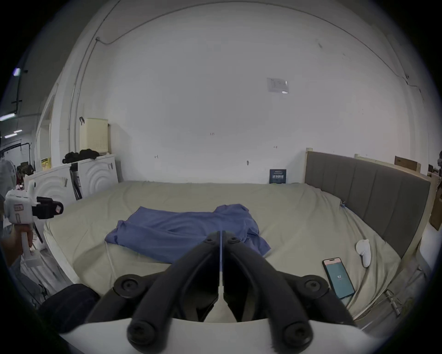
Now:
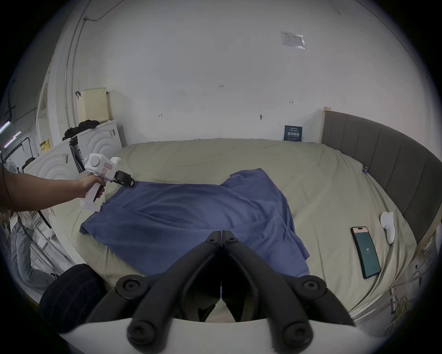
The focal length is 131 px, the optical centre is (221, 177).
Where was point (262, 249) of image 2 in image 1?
hidden
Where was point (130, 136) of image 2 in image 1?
[127, 173]
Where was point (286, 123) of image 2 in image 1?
[271, 167]
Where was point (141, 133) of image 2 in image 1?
[137, 171]
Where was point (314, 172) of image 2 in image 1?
[292, 214]
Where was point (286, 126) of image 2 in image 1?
[271, 170]
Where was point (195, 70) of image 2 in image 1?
[190, 117]
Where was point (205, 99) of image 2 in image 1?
[197, 145]
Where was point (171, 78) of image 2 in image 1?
[168, 123]
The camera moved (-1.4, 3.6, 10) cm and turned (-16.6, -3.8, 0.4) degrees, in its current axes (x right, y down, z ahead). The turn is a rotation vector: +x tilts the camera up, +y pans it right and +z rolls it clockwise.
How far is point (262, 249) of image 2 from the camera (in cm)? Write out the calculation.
Match in image 1: hidden, so can't triangulate
Depth ≈ 23.2 cm
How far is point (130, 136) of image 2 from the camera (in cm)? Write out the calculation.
Match in image 1: (127, 173)
Lens distortion: too large to triangulate
Depth ≈ 133.6 cm
